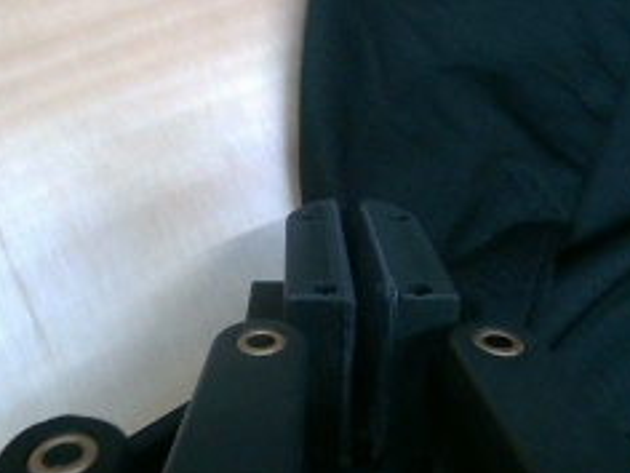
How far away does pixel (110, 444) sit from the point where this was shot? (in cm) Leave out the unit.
6.0
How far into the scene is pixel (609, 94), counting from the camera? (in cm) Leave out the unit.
15.0
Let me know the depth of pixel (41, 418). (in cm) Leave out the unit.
9.6
